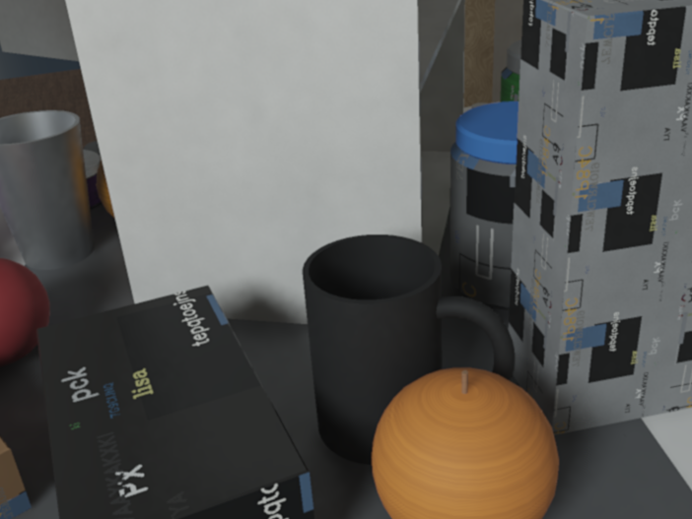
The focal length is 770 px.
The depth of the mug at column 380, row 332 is 34.5 cm.
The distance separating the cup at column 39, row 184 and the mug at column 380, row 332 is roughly 31.9 cm.
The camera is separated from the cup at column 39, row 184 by 54.6 cm.
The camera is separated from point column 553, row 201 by 34.7 cm.
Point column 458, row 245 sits 49.6 cm from the camera.
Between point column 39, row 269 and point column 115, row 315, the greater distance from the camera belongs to point column 39, row 269.
